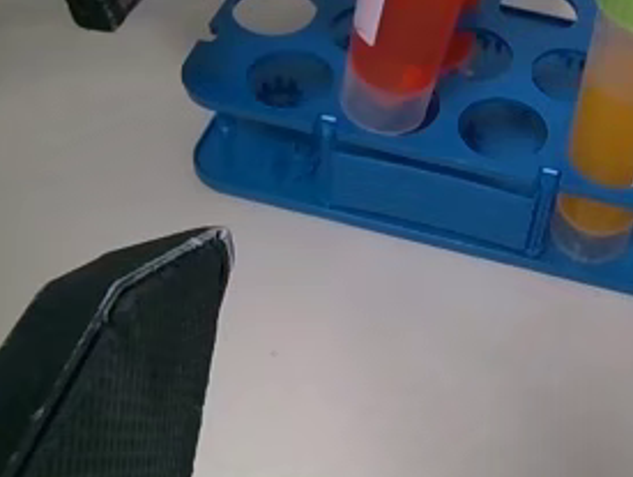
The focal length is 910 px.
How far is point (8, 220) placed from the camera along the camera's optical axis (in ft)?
1.036

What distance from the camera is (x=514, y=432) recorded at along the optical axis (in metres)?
0.263

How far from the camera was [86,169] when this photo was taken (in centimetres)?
32.9

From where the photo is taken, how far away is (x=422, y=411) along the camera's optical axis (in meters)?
0.268

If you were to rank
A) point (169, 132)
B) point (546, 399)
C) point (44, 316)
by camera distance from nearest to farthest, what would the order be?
1. point (44, 316)
2. point (546, 399)
3. point (169, 132)

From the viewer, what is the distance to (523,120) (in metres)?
0.287

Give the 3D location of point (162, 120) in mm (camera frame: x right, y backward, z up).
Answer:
(-55, -343, 43)

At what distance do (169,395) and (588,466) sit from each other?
0.199m

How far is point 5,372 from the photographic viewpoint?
71 mm

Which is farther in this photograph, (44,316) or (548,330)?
(548,330)

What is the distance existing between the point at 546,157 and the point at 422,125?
0.133 feet

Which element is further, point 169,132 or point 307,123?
point 169,132

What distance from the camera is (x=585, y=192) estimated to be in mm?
262

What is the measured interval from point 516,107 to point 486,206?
3.4 centimetres

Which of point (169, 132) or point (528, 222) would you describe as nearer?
point (528, 222)

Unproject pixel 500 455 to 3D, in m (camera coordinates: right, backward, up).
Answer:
(0.053, -0.258, -0.062)

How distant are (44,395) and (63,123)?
0.948 feet

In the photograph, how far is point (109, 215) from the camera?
316mm

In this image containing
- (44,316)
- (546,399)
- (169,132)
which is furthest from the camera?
(169,132)

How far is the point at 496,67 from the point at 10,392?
0.253 metres

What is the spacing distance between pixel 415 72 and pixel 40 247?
13.4 cm

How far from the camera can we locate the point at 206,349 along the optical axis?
94 mm

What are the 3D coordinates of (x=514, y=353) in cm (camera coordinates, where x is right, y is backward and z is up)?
(6.1, -27.9, -3.6)
